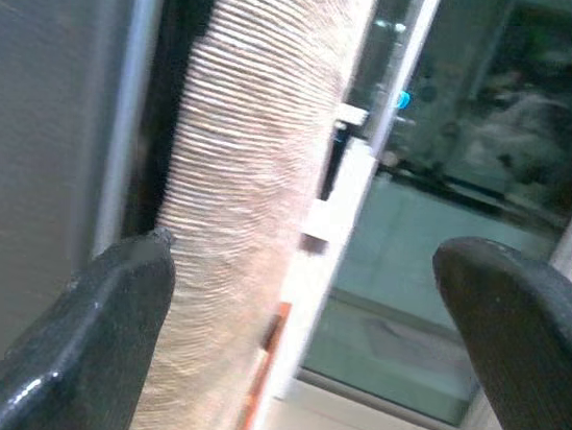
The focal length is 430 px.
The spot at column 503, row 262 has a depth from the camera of 8.0 centimeters.
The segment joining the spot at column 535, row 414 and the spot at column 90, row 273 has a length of 7.5 centimeters.
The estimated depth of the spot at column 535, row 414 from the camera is 6.8 centimeters.
